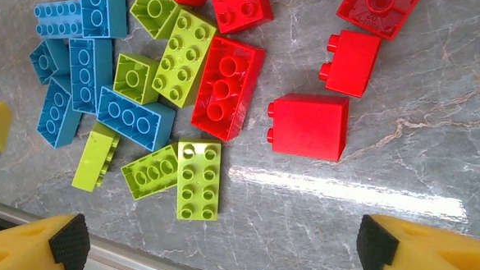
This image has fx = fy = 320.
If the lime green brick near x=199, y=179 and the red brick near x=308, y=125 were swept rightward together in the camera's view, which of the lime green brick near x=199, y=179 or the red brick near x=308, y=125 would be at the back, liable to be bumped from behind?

the lime green brick

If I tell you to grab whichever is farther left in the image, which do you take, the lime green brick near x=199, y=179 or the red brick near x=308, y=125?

the lime green brick

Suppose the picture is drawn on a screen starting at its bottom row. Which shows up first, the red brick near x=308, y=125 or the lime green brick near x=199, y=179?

the lime green brick

